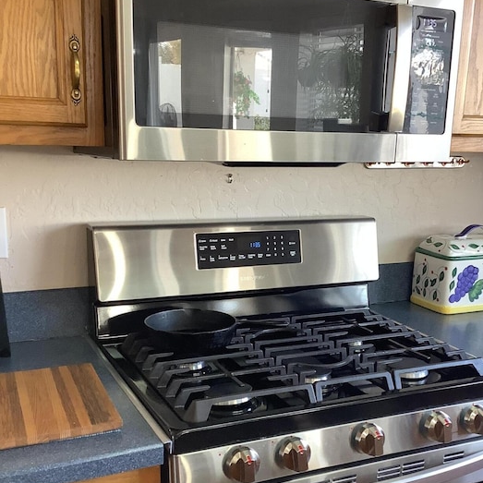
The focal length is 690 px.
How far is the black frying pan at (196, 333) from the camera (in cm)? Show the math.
Edge pixels: (144, 327), (236, 327)
Physical size ≈ 19.8 cm
Apparent size = 236 − 144 = 92 px
Distance = focal length × physical size / apparent size = 690 × 19.8 / 92 = 148.5 cm
